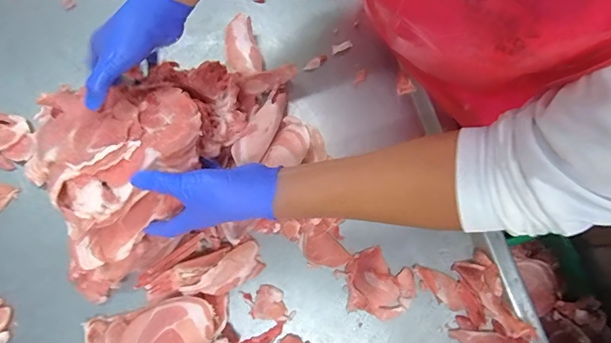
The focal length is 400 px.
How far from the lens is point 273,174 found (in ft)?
1.37

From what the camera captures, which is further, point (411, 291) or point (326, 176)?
point (411, 291)

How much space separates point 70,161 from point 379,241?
1.324 feet

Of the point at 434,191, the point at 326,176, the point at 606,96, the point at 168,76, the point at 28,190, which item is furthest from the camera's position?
the point at 28,190

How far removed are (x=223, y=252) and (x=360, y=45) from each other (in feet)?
1.24

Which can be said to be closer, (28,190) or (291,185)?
(291,185)

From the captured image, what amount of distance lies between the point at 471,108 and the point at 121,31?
1.401 ft

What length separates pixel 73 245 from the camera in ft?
1.66

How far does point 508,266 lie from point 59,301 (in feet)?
2.06

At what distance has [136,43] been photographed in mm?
437

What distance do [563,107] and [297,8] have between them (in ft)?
1.64

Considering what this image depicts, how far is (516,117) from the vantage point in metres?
0.31

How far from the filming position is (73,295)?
560 mm

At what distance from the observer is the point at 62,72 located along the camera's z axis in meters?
0.62

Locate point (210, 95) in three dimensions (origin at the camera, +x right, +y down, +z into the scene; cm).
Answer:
(-13.1, -10.5, 54.3)

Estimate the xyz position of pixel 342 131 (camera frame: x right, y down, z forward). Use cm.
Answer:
(5.6, -6.1, 60.5)

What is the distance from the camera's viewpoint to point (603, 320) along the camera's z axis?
78.0 cm

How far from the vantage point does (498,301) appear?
52.3cm

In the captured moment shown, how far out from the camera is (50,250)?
0.56m

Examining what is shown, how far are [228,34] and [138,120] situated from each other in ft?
0.77

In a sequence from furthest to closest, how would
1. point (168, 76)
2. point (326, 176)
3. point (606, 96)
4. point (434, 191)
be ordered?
point (168, 76) > point (326, 176) > point (434, 191) > point (606, 96)

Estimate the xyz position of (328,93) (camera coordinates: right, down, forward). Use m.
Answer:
(0.036, -0.121, 0.616)

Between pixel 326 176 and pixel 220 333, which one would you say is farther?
pixel 220 333
